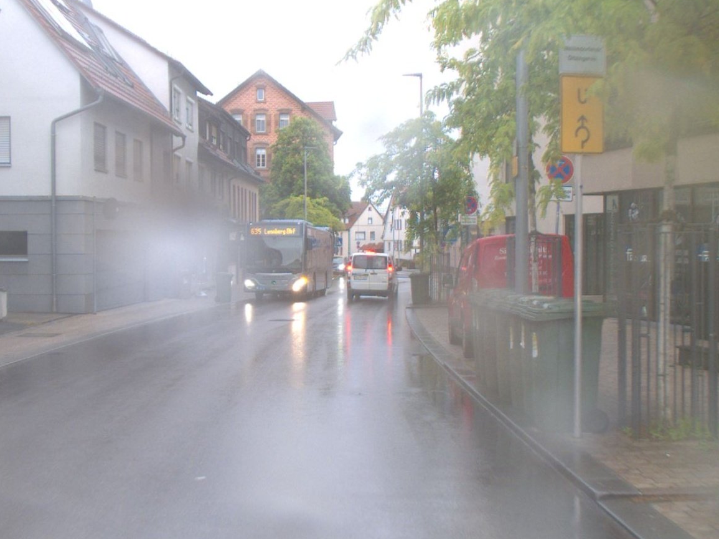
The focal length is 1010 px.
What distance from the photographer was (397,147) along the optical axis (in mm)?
35103

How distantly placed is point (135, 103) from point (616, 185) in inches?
576

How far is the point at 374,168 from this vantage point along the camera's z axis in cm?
3436

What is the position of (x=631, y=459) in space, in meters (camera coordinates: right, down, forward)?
(2.04, 1.37, 7.74)

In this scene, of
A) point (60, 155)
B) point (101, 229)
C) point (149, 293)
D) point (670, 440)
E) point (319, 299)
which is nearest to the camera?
point (670, 440)

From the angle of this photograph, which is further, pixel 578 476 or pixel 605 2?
pixel 605 2

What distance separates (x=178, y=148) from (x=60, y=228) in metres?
12.5

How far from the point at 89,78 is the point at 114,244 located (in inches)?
214

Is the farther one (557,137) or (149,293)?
(149,293)

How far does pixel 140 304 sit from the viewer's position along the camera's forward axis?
32539 mm

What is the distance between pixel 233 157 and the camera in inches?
2188

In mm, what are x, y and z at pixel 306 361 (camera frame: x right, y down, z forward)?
(-813, 1340, 15338)

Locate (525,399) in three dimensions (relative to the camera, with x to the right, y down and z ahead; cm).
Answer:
(156, 117, 963)

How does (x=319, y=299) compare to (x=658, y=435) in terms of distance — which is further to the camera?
(x=319, y=299)

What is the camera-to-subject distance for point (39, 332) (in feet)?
68.3

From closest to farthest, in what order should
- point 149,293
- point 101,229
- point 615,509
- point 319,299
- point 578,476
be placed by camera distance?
point 615,509
point 578,476
point 101,229
point 149,293
point 319,299

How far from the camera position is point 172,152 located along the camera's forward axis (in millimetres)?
37889

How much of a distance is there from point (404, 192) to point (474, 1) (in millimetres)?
26268

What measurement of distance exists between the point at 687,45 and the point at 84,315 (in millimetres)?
20282

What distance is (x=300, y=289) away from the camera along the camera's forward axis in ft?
128

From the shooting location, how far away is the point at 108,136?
94.0 ft

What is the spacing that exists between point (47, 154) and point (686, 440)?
69.1ft

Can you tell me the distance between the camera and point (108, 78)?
28725 mm
